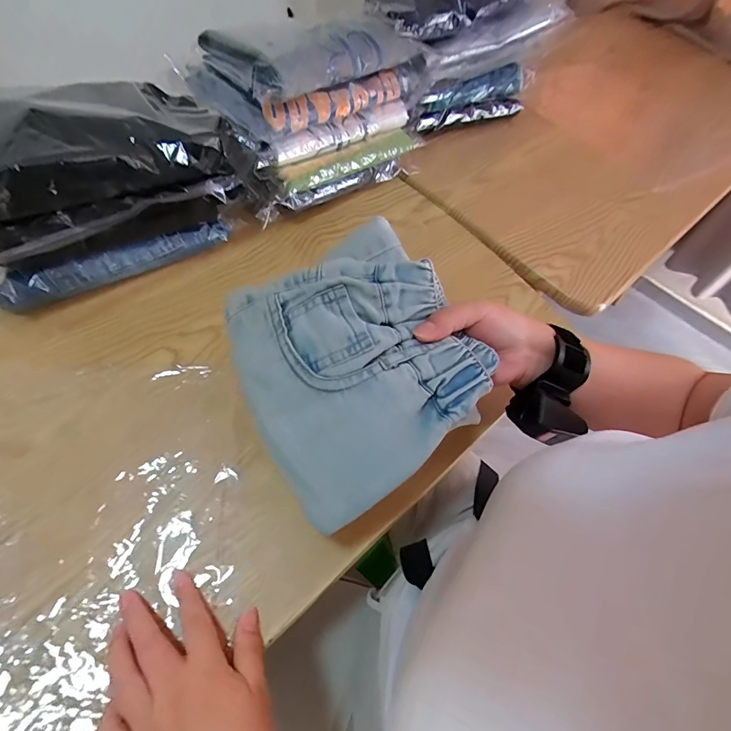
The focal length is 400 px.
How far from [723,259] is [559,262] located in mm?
1283

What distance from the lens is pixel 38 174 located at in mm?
336

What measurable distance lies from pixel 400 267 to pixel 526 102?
0.745 meters

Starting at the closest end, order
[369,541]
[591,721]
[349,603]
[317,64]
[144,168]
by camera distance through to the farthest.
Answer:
[591,721]
[369,541]
[144,168]
[317,64]
[349,603]

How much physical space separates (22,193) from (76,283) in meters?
0.100

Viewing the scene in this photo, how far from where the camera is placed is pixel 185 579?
1.023 feet

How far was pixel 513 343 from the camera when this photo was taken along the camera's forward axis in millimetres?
310

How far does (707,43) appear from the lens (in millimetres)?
1071

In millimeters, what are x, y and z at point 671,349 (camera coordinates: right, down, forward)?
(1313, -71, 1714)

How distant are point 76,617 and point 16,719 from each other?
57mm

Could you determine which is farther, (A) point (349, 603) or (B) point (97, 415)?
(A) point (349, 603)

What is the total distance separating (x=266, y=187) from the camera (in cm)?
48.4

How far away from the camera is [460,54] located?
54.8 cm

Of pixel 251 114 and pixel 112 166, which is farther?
pixel 251 114

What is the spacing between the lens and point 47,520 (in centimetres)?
31.8

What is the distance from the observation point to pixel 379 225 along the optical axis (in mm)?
331

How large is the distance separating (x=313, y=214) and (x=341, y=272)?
0.943ft

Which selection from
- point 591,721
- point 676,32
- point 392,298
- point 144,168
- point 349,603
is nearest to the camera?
point 591,721

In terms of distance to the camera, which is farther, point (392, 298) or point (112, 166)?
point (112, 166)

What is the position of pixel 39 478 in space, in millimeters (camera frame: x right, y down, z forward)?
(-273, 95, 334)

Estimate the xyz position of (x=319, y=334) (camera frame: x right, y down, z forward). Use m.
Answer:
(-0.033, -0.022, 0.286)

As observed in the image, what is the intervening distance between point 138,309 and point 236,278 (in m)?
0.110

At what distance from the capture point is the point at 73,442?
35.2cm
